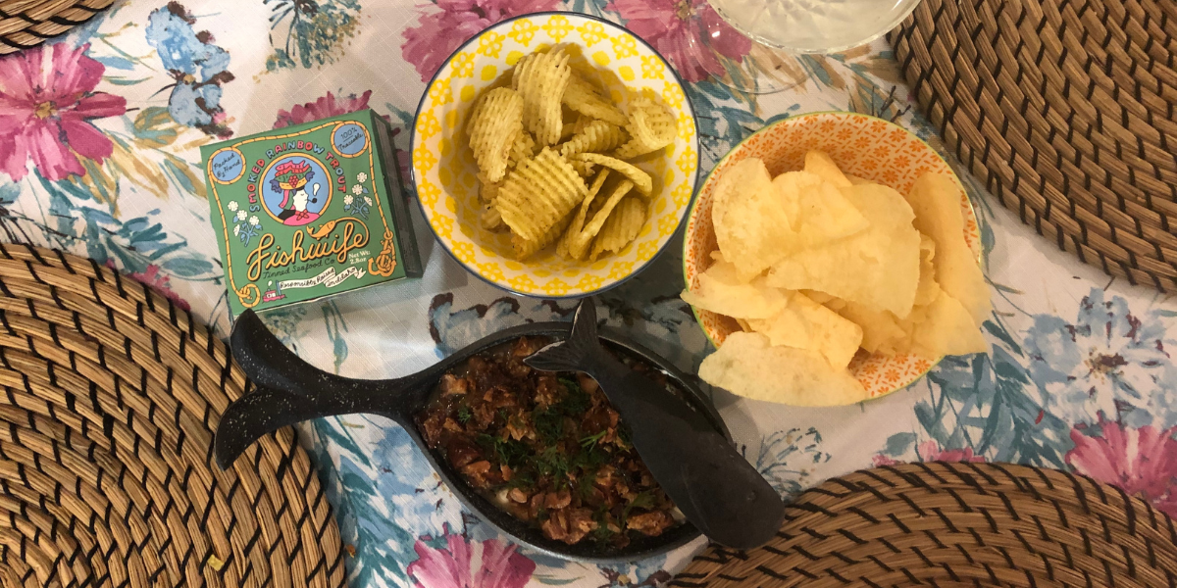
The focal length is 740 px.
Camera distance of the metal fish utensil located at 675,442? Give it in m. 0.375 meters
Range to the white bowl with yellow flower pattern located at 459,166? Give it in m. 0.399 meters
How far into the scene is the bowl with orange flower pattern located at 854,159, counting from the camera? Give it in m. 0.395 meters
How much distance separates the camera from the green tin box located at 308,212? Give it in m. 0.404 meters
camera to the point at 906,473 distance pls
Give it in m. 0.426 meters
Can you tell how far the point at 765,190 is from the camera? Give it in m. 0.361 meters
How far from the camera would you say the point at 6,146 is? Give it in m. 0.447 meters
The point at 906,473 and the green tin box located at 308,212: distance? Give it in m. 0.368 meters
